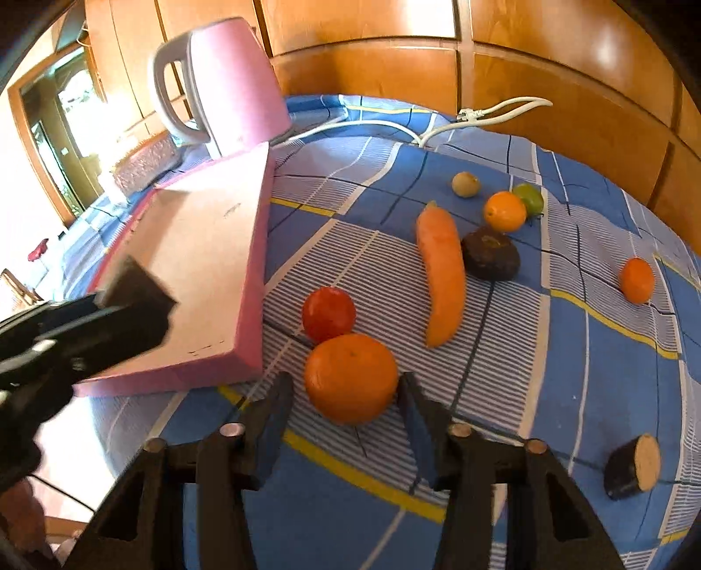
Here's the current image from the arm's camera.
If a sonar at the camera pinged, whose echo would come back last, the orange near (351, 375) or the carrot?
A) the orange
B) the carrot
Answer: B) the carrot
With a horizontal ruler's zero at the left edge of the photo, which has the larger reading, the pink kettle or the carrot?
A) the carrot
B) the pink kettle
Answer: A) the carrot
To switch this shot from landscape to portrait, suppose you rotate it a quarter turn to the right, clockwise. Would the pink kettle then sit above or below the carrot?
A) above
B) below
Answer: A) above
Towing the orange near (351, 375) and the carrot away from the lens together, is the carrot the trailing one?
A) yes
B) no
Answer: B) no
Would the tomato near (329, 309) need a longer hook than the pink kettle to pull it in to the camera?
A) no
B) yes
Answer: A) no
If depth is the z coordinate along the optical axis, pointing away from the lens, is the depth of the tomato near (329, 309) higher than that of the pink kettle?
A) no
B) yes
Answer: A) no
